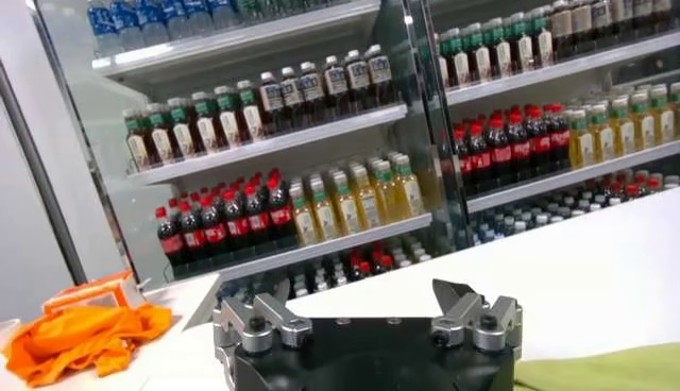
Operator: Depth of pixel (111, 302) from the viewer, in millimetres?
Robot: 699 millimetres
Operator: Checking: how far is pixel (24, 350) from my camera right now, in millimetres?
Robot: 588 millimetres
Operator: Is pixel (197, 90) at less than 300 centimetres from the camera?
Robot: Yes
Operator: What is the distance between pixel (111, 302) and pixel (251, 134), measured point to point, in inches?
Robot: 23.4 inches
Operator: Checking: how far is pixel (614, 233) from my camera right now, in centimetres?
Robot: 55.8 centimetres
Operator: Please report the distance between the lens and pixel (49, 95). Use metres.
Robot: 1.512 metres
